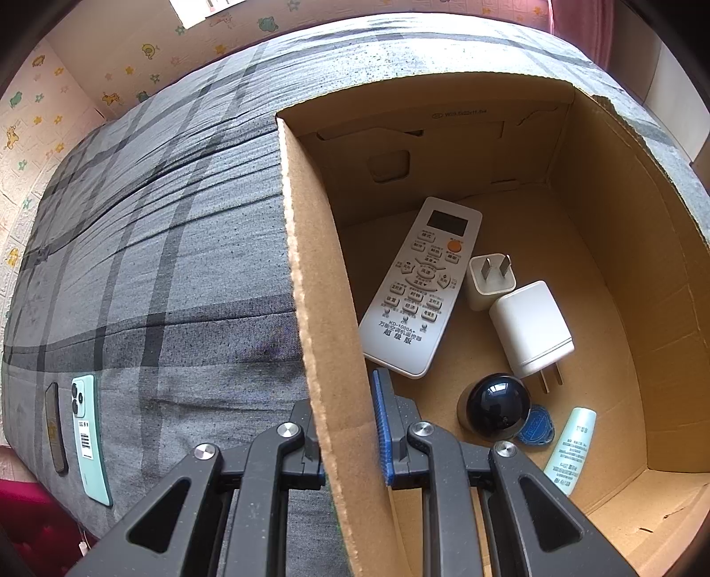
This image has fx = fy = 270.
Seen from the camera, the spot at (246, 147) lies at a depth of 11.4 in.
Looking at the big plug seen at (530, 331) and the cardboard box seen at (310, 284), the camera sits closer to the cardboard box.
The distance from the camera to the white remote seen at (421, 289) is 6.4 in.
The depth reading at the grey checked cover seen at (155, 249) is 10.0 in.
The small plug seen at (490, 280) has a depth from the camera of 5.8 in.
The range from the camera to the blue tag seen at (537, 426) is 5.1 in.
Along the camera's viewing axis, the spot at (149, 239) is 10.3 in out.
